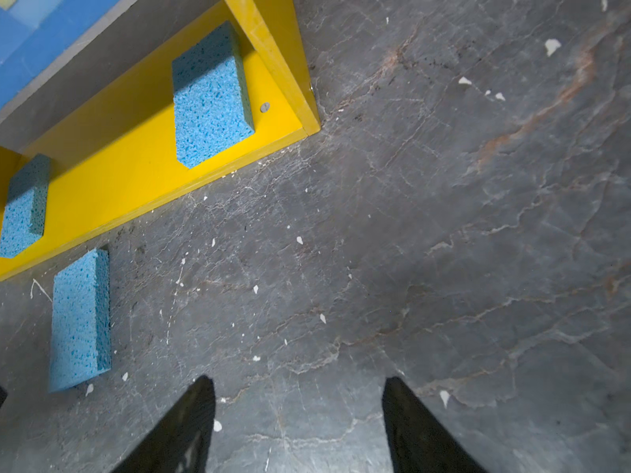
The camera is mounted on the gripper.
The surface at (403, 297) sits seven inches from the camera.
The distance of the surface at (403, 297) from the surface at (466, 171) is about three inches.
The camera sees the surface at (50, 231) at a depth of thirteen inches.
The estimated depth of the surface at (266, 231) from the camera is nine inches.
